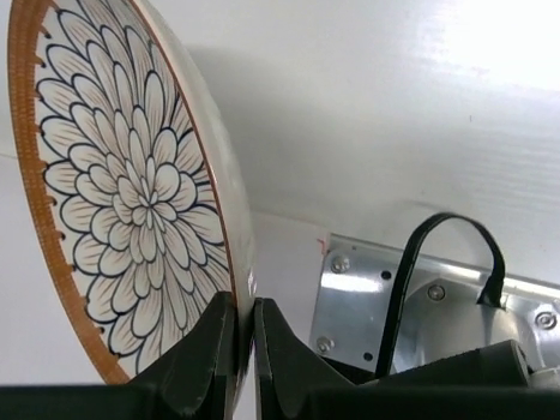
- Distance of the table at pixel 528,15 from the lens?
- approx. 25.2 centimetres
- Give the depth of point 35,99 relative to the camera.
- approx. 23.9 centimetres
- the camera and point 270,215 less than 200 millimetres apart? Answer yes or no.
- no
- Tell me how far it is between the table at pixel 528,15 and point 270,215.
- approx. 18.1 centimetres
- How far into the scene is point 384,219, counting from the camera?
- approx. 29.9 centimetres
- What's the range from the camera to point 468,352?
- approx. 23.3 centimetres
